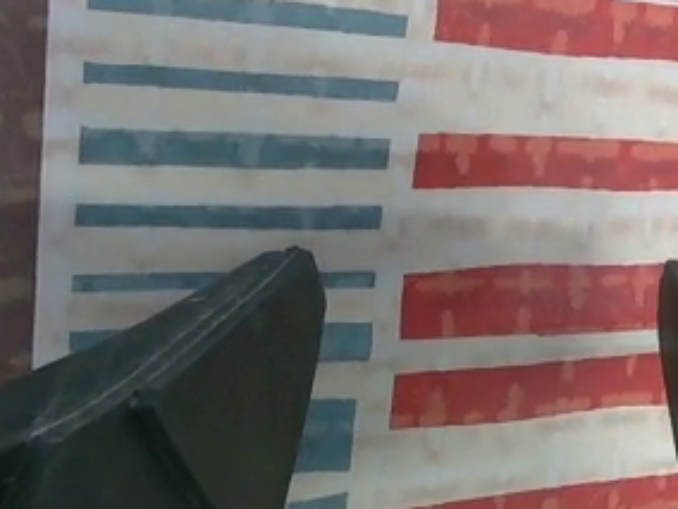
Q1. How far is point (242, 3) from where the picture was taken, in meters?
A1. 0.137 m

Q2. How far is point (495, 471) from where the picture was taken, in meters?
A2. 0.168 m

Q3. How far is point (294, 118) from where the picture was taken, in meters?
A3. 0.143 m

